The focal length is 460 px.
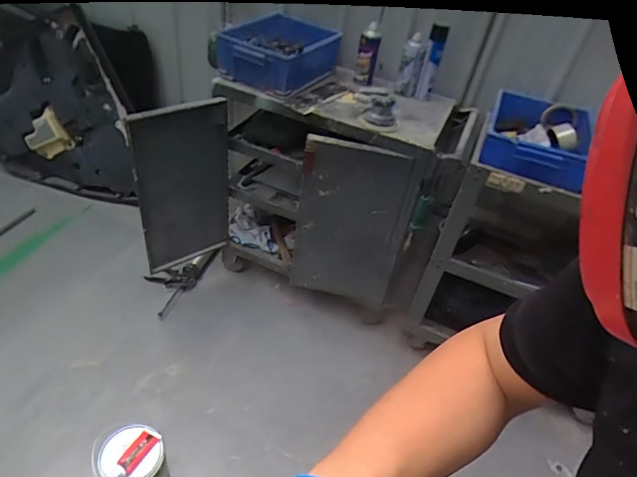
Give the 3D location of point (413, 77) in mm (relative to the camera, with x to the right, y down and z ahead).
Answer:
(272, -465, 1319)

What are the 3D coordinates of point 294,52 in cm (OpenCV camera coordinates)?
(-6.3, -48.9, 119.9)

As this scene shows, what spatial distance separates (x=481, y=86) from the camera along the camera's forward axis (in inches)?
53.56

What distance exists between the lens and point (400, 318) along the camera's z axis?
1765 millimetres

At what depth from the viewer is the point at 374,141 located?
1236 mm

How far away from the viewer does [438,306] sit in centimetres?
154.1

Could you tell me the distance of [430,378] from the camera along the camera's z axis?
39.4 centimetres

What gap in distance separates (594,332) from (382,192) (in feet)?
3.323

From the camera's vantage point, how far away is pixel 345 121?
1.259m

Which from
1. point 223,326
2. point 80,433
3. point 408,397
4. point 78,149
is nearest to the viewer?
point 408,397

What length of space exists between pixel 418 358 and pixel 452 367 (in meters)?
1.375

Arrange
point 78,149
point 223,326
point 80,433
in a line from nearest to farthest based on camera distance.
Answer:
point 80,433
point 223,326
point 78,149

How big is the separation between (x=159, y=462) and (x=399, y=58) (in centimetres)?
128.6

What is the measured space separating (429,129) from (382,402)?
101.1 cm

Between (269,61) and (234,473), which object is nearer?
(269,61)

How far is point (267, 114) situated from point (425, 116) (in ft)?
1.740

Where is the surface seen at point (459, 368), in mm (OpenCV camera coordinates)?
(121, 112, 393)

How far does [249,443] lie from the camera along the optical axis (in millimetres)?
1396

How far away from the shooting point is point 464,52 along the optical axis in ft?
4.253

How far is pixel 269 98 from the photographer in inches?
55.84

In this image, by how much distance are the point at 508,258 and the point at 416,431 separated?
1218 millimetres

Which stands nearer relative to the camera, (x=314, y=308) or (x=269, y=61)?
(x=269, y=61)
